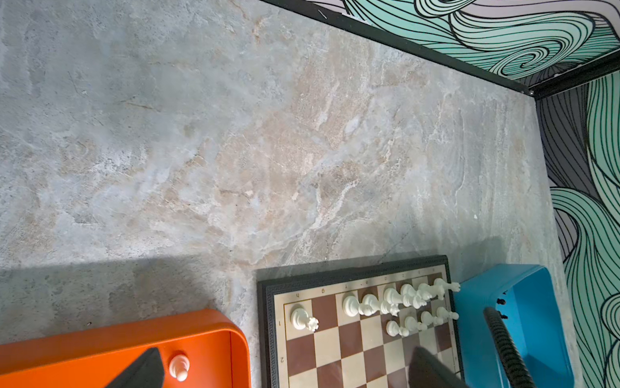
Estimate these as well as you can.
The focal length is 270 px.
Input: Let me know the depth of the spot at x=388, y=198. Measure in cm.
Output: 37.9 centimeters
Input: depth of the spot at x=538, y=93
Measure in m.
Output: 0.732 meters
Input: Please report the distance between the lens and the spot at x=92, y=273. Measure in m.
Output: 0.191 meters
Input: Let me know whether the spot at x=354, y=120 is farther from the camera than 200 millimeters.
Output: Yes
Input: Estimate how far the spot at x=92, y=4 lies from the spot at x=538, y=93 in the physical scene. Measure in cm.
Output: 90.9 centimeters
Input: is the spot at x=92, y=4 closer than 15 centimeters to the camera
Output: No
